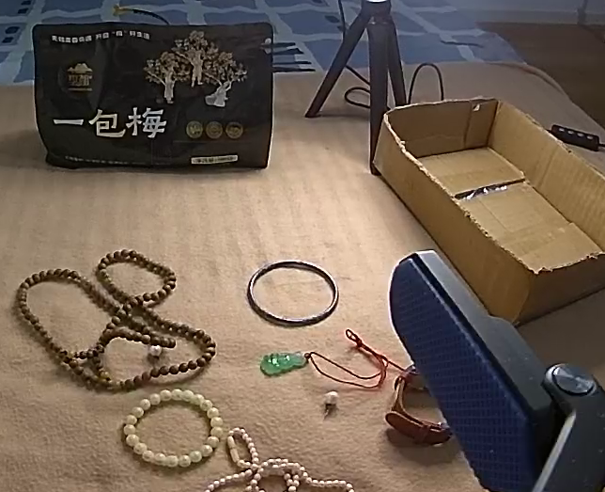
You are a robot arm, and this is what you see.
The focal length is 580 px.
far object the spot at (126, 136) vs the spot at (451, 437): The spot at (126, 136).
the spot at (400, 414) depth: 37.0 cm.
sensor-to-spot at (219, 227) distance: 51.4 cm.
the spot at (47, 44) z distance from camera: 48.5 cm.
camera depth of the spot at (292, 467): 34.6 cm.
range to the spot at (242, 485): 33.7 cm.
